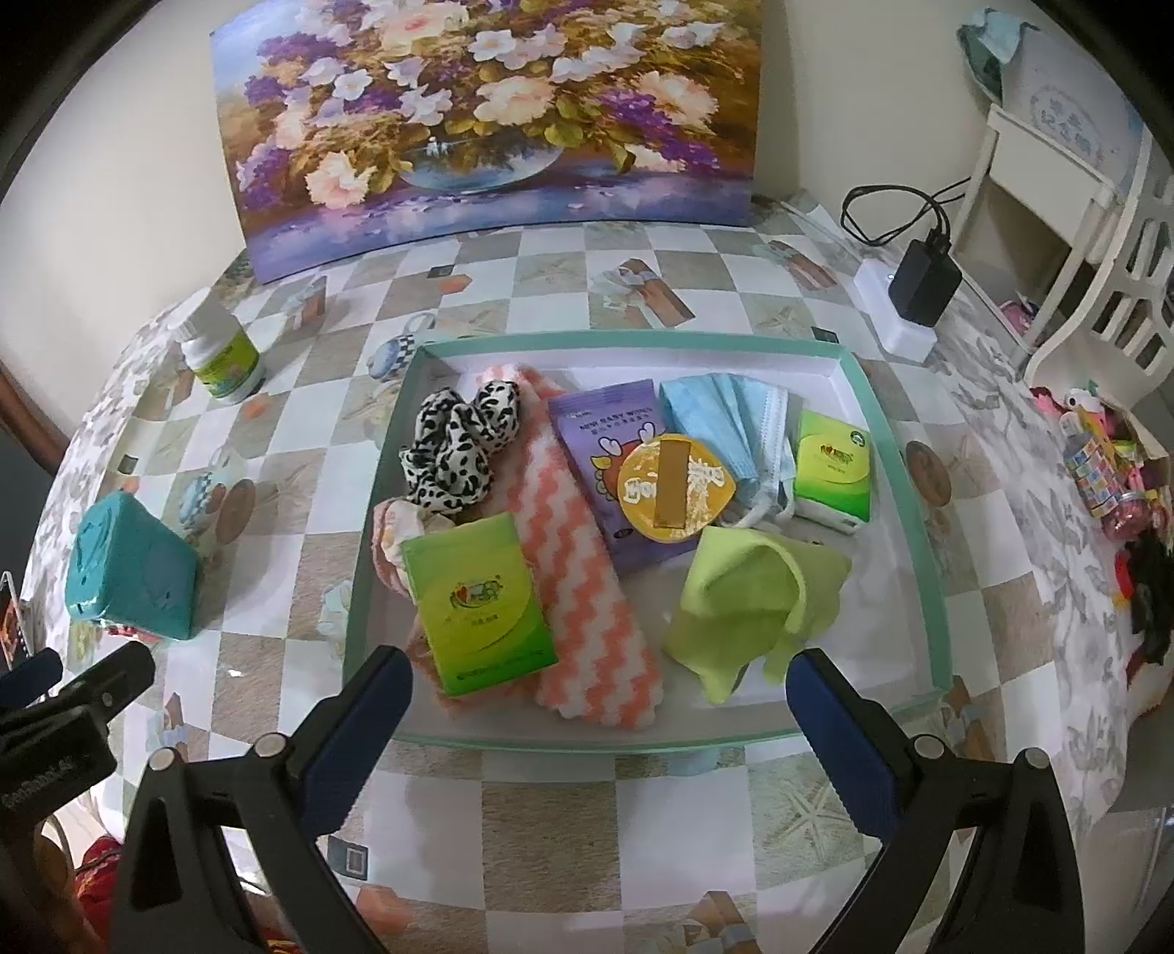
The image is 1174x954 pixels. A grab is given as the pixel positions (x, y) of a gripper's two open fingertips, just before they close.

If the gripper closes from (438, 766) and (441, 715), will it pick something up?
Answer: No

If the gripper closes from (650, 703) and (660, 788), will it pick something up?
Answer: Yes

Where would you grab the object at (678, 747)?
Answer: [[592, 721], [594, 775]]

